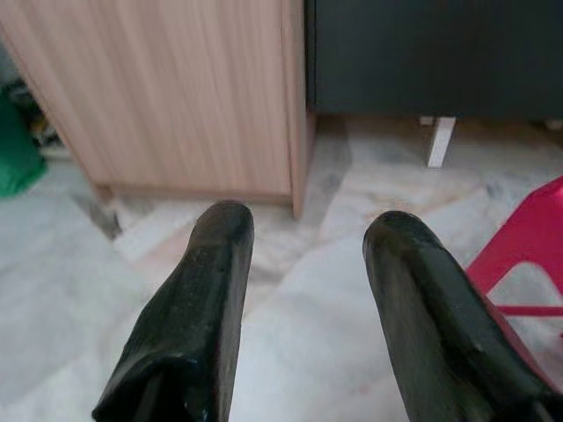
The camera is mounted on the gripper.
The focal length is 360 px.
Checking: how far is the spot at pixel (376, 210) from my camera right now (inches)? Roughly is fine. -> 38 inches
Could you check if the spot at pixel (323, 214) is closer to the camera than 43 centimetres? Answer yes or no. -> no
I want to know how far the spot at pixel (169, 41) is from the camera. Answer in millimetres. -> 661 millimetres
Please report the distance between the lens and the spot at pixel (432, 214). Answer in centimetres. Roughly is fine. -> 94 centimetres
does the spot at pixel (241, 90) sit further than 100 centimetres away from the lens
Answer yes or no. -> no
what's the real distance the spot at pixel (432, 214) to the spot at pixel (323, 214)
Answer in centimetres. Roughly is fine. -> 29 centimetres
